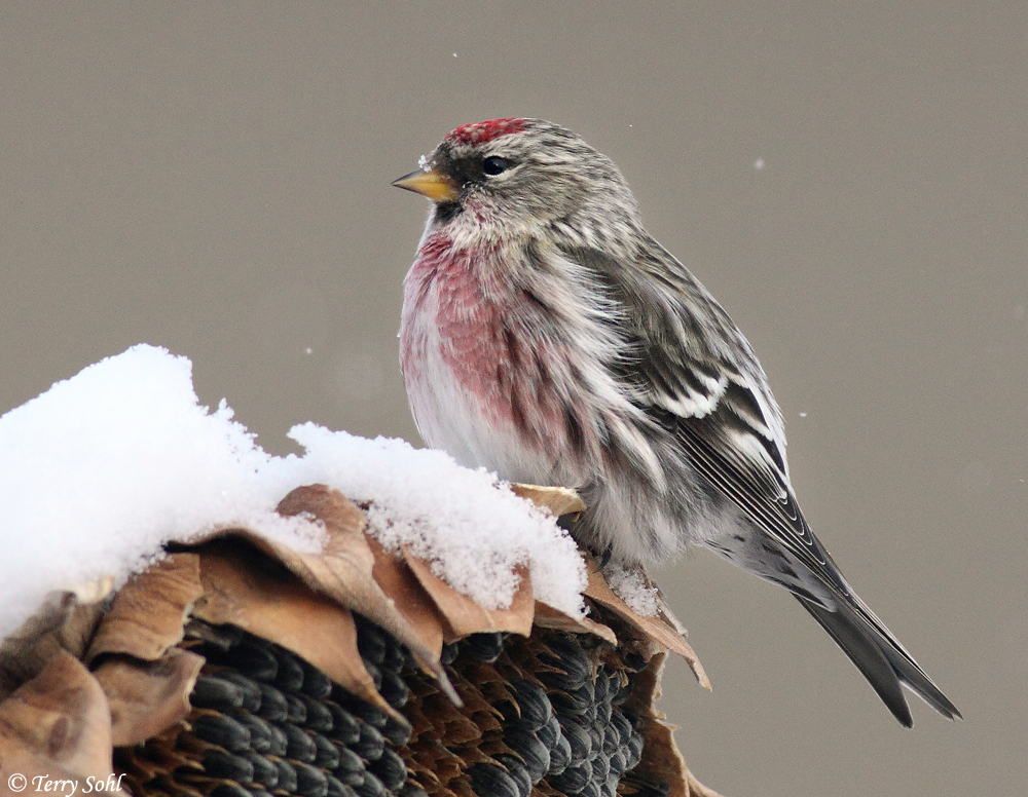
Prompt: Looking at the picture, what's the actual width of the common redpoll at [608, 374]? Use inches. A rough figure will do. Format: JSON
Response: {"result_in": 2}

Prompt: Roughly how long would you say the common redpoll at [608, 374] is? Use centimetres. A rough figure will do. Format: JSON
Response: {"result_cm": 13}

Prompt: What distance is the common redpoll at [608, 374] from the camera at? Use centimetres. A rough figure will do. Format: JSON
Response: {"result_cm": 26}

